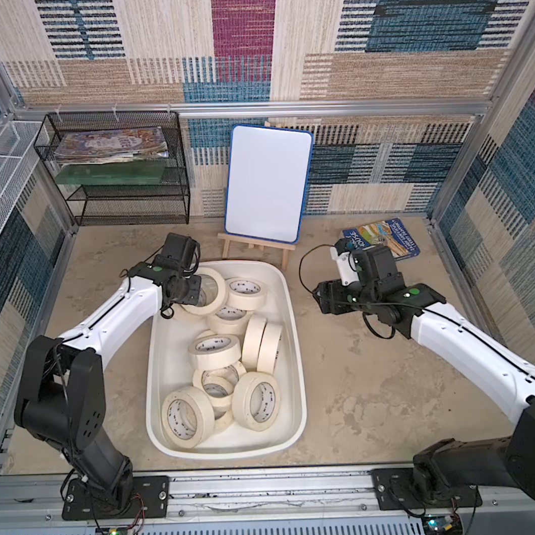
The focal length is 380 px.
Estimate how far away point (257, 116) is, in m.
1.009
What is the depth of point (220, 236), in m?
1.104
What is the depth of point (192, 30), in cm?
83.1
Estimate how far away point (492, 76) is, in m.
0.932
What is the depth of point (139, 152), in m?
0.819
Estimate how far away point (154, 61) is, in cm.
88.4
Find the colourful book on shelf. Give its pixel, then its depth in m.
(123, 142), 0.878 m
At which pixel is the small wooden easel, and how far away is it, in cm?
(285, 247), 105.8 cm
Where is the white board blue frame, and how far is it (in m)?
(268, 176), 1.013 m
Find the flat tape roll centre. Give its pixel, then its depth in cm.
(220, 350), 82.0 cm
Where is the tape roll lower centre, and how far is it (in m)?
(219, 383), 0.855 m
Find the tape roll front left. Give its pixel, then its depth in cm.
(189, 411), 75.7 cm
